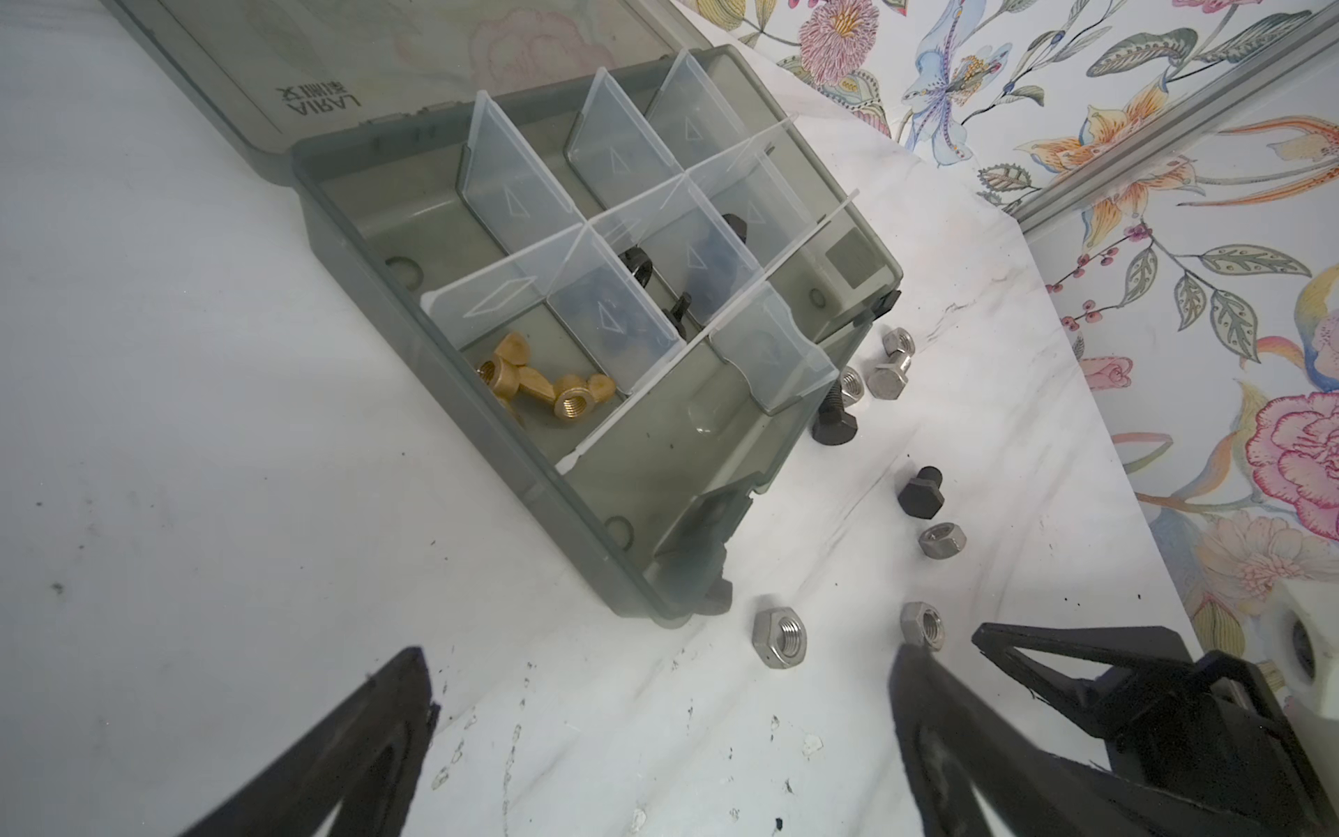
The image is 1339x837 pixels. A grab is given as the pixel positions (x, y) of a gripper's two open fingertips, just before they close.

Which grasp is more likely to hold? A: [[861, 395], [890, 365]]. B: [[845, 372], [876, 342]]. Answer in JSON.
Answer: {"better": "A", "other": "misses"}

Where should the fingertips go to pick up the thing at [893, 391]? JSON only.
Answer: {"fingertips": [[854, 354], [903, 417]]}

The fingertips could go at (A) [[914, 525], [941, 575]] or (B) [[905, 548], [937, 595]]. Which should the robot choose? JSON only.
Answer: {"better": "A", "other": "misses"}

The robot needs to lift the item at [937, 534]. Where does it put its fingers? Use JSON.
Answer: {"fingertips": [[917, 521], [948, 566]]}

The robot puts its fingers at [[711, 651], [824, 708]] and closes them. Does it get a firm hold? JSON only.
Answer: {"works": false, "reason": "slips"}

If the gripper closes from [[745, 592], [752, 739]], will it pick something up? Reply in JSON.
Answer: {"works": false, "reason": "slips"}

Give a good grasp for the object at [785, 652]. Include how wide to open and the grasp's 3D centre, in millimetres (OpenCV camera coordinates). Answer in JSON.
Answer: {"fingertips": [[771, 586], [780, 697]], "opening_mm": 47, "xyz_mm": [55, 109, 233]}

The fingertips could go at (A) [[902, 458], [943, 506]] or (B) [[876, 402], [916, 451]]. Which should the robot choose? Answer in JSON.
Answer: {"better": "A", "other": "misses"}

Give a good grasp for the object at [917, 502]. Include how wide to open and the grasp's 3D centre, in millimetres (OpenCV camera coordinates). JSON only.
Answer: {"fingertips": [[898, 453], [947, 506]], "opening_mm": 56, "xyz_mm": [187, 51, 339]}

